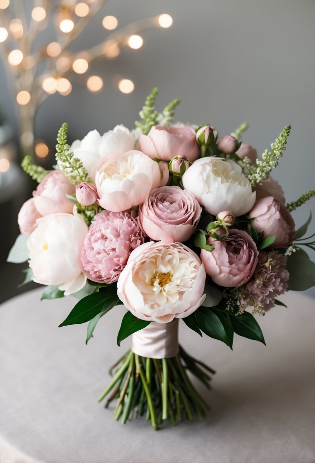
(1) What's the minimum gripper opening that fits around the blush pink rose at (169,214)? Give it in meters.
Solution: The blush pink rose at (169,214): about 0.064 m.
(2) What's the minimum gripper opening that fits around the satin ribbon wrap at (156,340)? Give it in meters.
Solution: The satin ribbon wrap at (156,340): about 0.044 m.
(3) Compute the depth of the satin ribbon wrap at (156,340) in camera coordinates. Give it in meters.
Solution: Estimated at 0.795 m.
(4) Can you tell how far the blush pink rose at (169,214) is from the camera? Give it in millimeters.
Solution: About 690 mm.
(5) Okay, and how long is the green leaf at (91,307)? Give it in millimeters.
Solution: Approximately 69 mm.
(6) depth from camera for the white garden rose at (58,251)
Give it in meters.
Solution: Approximately 0.715 m.
